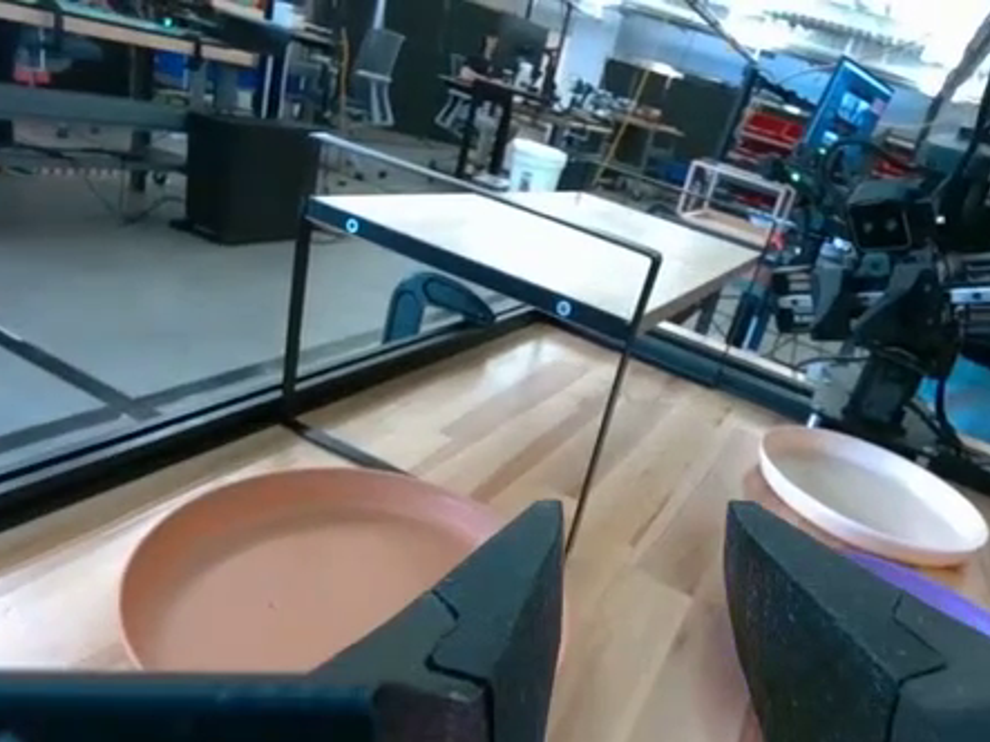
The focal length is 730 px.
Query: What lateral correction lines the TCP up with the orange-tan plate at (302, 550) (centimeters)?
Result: left by 15.0
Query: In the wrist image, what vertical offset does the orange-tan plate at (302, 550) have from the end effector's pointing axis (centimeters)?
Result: down by 13.1
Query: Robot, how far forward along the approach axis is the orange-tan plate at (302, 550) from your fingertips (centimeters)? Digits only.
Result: 21.1
